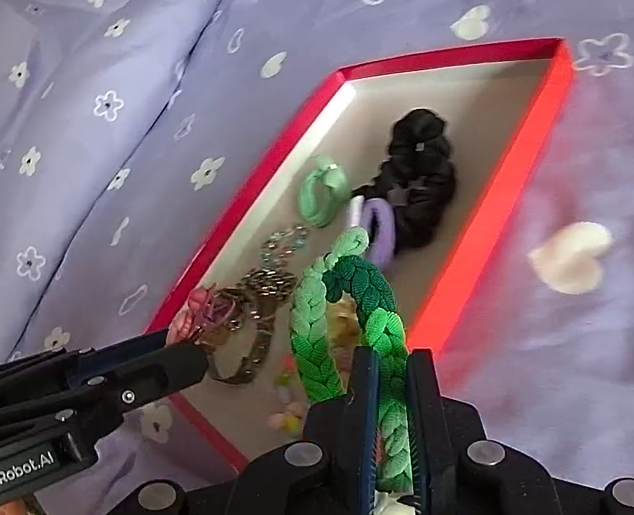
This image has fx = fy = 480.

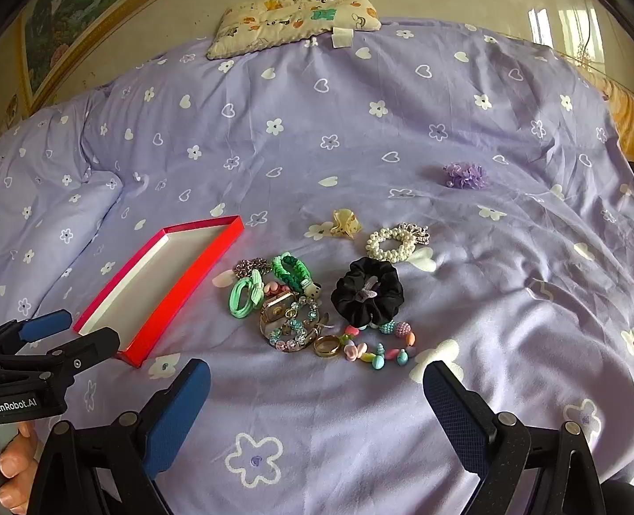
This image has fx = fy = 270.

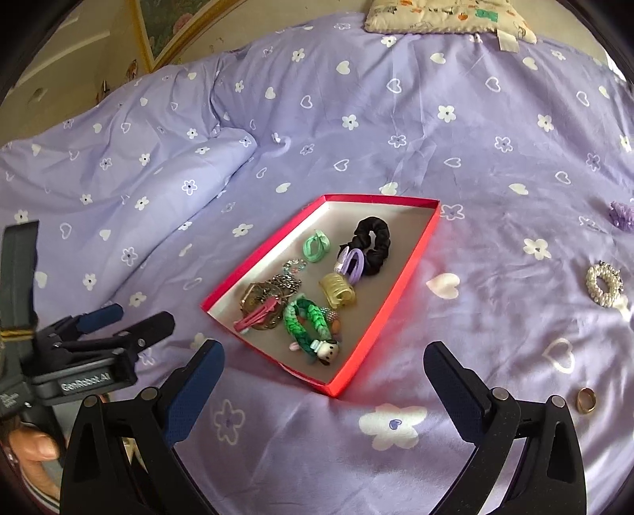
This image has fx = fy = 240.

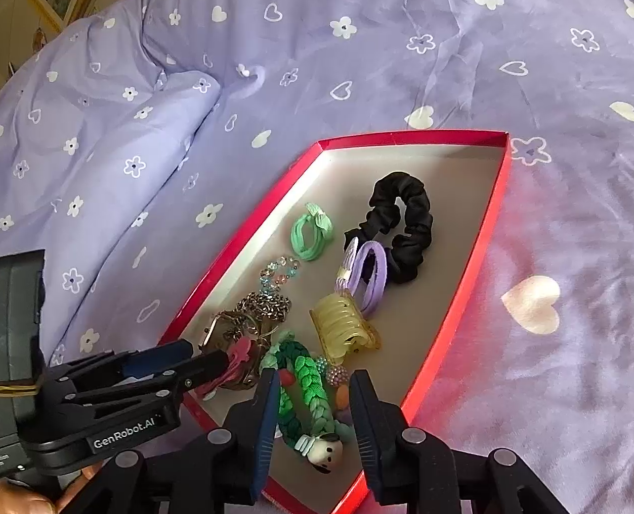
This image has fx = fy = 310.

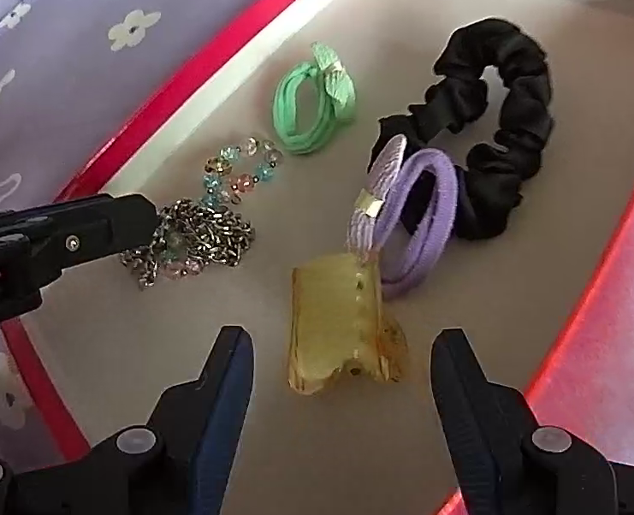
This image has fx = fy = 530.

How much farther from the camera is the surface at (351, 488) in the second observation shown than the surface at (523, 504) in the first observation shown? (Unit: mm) 63
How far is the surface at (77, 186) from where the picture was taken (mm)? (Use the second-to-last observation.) 494
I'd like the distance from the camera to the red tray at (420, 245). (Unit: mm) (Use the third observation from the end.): 255
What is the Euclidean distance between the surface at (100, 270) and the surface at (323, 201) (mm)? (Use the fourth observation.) 445
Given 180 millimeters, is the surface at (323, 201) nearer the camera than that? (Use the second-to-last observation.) no
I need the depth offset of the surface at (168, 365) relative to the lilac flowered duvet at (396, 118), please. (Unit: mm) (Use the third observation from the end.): -215
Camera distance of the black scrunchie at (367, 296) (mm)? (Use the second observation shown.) 231
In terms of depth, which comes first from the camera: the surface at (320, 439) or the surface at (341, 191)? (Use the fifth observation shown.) surface at (320, 439)
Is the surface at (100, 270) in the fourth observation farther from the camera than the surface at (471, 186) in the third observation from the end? yes
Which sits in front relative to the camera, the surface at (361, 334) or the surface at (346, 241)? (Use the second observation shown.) surface at (361, 334)
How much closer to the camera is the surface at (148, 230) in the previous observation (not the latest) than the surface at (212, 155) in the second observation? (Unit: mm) 179
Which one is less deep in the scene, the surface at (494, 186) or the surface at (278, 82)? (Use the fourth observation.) surface at (494, 186)
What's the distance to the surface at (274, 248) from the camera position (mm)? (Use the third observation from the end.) 369
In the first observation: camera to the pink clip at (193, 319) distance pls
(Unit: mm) 319
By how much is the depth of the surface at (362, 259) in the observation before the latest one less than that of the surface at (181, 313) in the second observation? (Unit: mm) 115
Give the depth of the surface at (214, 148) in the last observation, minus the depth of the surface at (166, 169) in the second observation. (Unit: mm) -449
